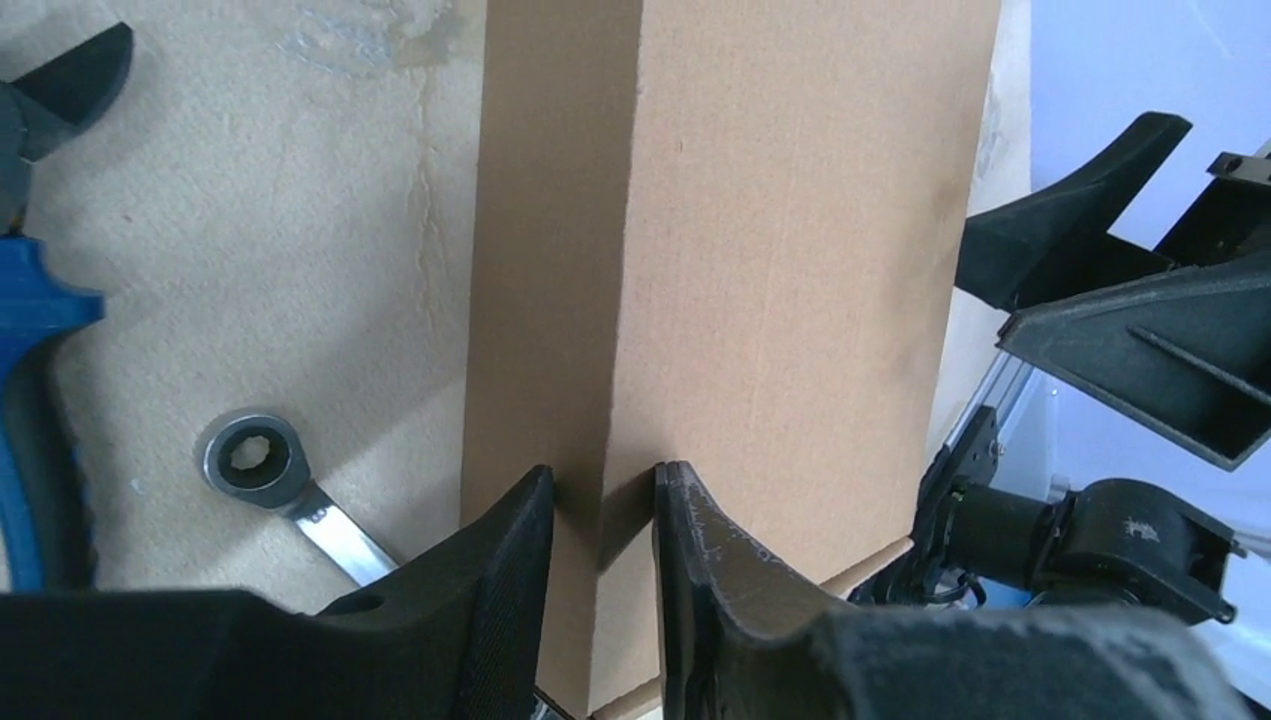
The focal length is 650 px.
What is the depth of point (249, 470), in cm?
14.0
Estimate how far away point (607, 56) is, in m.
0.13
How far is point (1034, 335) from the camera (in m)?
0.20
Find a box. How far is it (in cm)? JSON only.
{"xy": [730, 141], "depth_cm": 14.5}
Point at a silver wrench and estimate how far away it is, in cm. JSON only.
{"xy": [272, 483], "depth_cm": 13.9}
